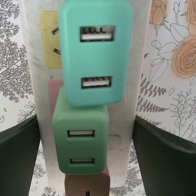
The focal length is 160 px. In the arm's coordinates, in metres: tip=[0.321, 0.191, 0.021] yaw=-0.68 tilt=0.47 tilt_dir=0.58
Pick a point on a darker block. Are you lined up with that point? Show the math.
Darker block: pixel (87, 187)
Where the gripper would land: (86, 117)
Error right in the image ≈ -0.008 m
Error up in the image ≈ -0.018 m
Image right, in the arm's axes = (cos(yaw), sin(yaw)) = (cos(-0.68), sin(-0.68)) = (0.778, -0.629)
Image up, in the arm's axes = (-sin(yaw), cos(yaw)) = (0.629, 0.778)
Move = error right × image right + error up × image up = -0.008 × (0.778, -0.629) + (-0.018) × (0.629, 0.778) = (-0.018, -0.009) m
Target = tip + move = (0.321, 0.191) + (-0.018, -0.009) = (0.303, 0.182) m
Distance to move = √((-0.018)² + (-0.009)²) = 0.02012 m
Lined up (within 0.02 m)? 0.02012 ≥ 0.02, so no
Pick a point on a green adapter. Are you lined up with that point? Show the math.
Green adapter: pixel (80, 143)
Where the gripper would land: (86, 117)
Error right in the image ≈ -0.012 m
Error up in the image ≈ 0.025 m (measured parallel to the ground, though from here the point appears below the landing spot)
Image right, in the arm's axes = (cos(yaw), sin(yaw)) = (cos(-0.68), sin(-0.68)) = (0.778, -0.629)
Image up, in the arm's axes = (-sin(yaw), cos(yaw)) = (0.629, 0.778)
Move = error right × image right + error up × image up = -0.012 × (0.778, -0.629) + 0.025 × (0.629, 0.778) = (0.006, 0.027) m
Target = tip + move = (0.321, 0.191) + (0.006, 0.027) = (0.327, 0.218) m
Distance to move = √(0.006² + 0.027²) = 0.028 m
Lined up (within 0.02 m)? 0.028 ≥ 0.02, so no
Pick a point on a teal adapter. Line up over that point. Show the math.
Teal adapter: pixel (96, 53)
Where the gripper would land: (86, 117)
Error right in the image ≈ -0.005 m (measured parallel to the ground, though from here the point appears right of the landing spot)
Error up in the image ≈ 0.068 m
Image right, in the arm's axes = (cos(yaw), sin(yaw)) = (cos(-0.68), sin(-0.68)) = (0.778, -0.629)
Image up, in the arm's axes = (-sin(yaw), cos(yaw)) = (0.629, 0.778)
Move = error right × image right + error up × image up = -0.005 × (0.778, -0.629) + 0.068 × (0.629, 0.778) = (0.039, 0.056) m
Target = tip + move = (0.321, 0.191) + (0.039, 0.056) = (0.360, 0.247) m
Distance to move = √(0.039² + 0.056²) = 0.068 m
Lined up to begin with (within 0.02 m)? 0.068 ≥ 0.02, so no
